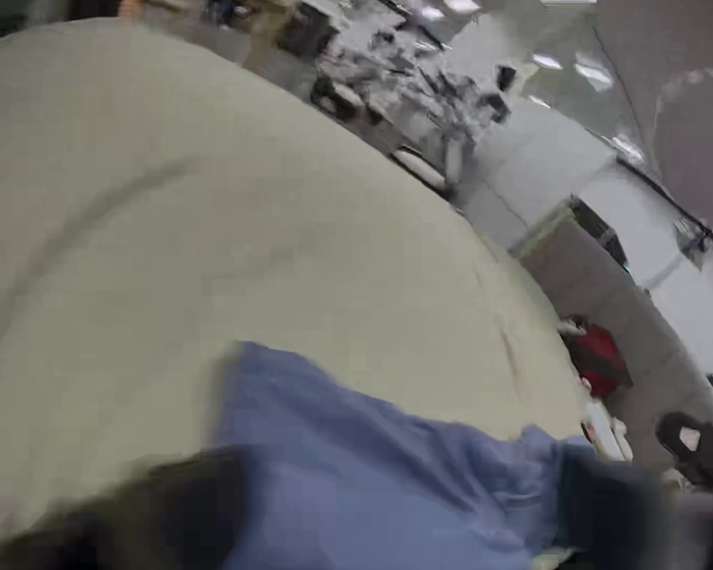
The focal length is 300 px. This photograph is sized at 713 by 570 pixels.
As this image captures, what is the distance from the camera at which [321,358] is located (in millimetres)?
250

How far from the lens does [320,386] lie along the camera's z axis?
8.31 inches

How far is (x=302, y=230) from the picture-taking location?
37.7cm

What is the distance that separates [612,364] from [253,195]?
101.1 centimetres

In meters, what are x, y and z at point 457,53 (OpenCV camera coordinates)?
(1.637, -4.293, 4.311)

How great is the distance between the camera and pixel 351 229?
47.1 centimetres

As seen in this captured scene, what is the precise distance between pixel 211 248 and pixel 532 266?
4.447ft

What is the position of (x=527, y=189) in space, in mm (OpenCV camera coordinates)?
(1716, -1026, 2681)

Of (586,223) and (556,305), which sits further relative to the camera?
(586,223)

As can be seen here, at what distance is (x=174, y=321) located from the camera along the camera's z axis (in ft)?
0.626

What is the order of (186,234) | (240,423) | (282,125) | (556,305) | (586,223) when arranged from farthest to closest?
(586,223) → (556,305) → (282,125) → (186,234) → (240,423)

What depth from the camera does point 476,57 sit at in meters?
4.297

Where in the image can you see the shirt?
(363, 495)

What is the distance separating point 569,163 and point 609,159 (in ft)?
1.371

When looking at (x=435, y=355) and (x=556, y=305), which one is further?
(x=556, y=305)

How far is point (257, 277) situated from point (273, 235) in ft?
0.258

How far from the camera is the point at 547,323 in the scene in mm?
911

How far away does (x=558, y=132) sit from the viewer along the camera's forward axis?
2.481 meters
